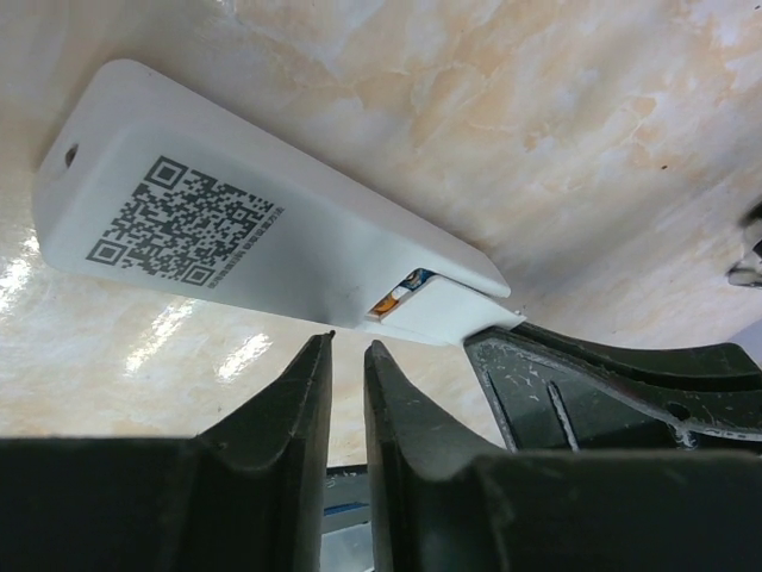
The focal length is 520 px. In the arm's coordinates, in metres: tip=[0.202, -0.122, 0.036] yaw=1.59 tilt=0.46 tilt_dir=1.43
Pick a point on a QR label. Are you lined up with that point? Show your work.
QR label: at (189, 223)
Where the gripper would land: (306, 284)
Offset right in the picture ≈ -0.029 m
Offset up in the picture ≈ 0.063 m
Picture right, in the arm's axes = (cos(yaw), sin(yaw)) = (cos(1.59), sin(1.59)) = (-0.019, 1.000)
Picture up, in the arm's axes = (-sin(yaw), cos(yaw)) = (-1.000, -0.019)
Move = offset right * picture right + offset up * picture up = -0.029 * (-0.019, 1.000) + 0.063 * (-1.000, -0.019) = (-0.062, -0.030) m
Goal = tip + move = (0.202, -0.122) + (-0.062, -0.030) = (0.140, -0.152) m
Distance to move = sqrt((-0.062)^2 + (-0.030)^2) = 0.069 m
Lined up (within 0.02 m)? 0.069 >= 0.02, so no
